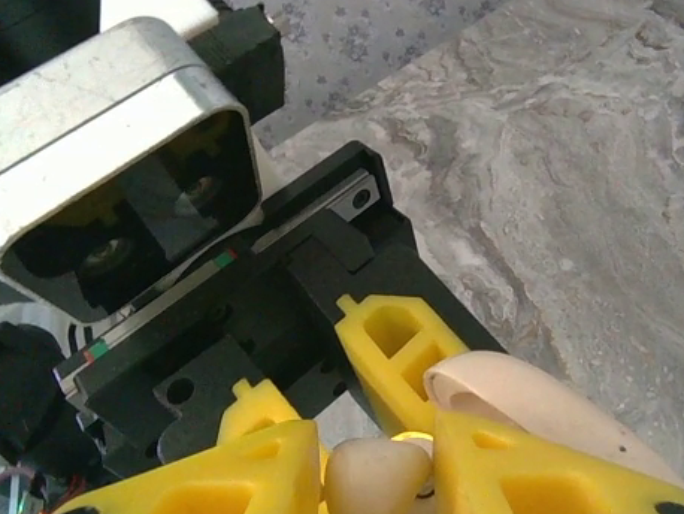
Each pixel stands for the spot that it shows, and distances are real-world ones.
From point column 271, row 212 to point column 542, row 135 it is 17.1 in.
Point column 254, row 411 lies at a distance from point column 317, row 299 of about 1.1 in.
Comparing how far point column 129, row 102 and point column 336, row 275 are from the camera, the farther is point column 336, row 275.
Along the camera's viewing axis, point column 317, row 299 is 5.3 in out.
